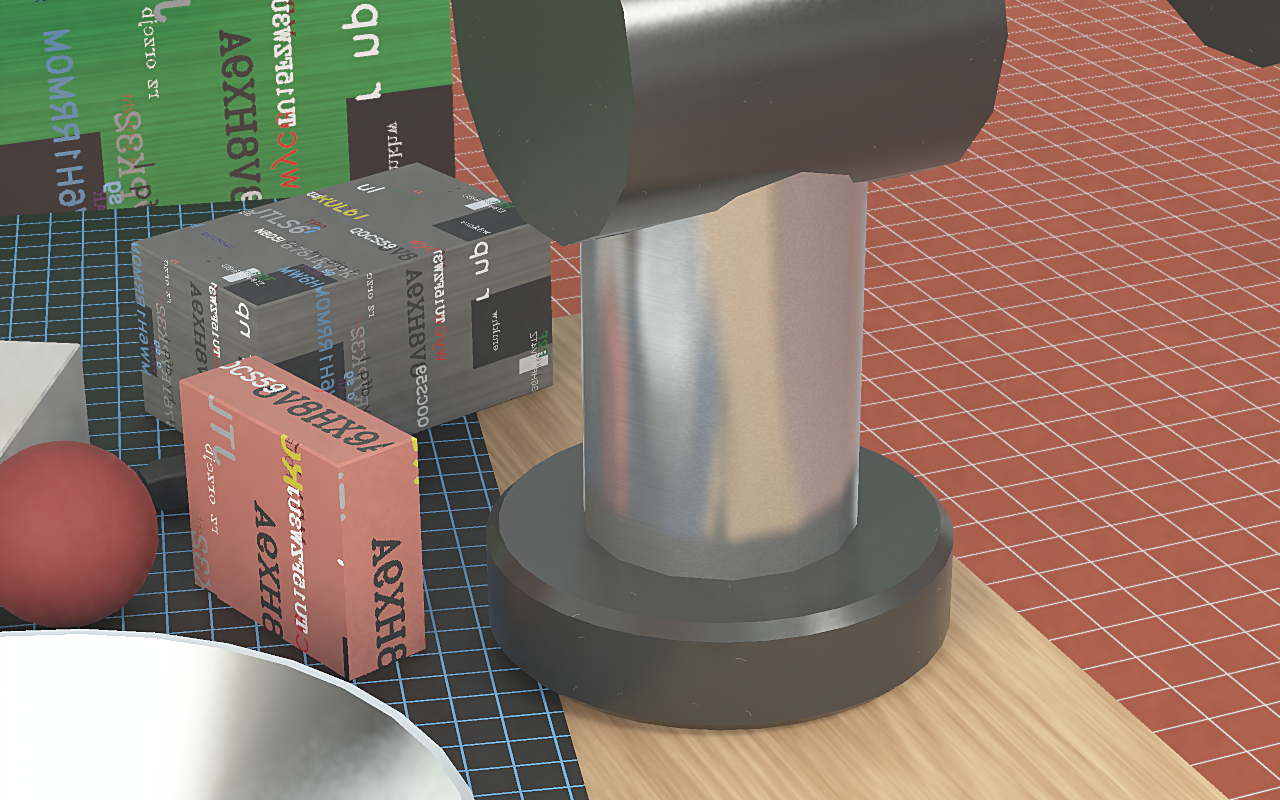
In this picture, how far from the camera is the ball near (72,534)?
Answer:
83.2 cm
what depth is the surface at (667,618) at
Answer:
79.7 cm
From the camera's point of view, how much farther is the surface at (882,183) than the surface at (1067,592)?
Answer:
81.6 cm
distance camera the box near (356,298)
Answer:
95.2 cm
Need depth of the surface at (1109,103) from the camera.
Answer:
320.3 cm
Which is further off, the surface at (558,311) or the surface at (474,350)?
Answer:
the surface at (558,311)
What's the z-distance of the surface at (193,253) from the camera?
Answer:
96.9 cm
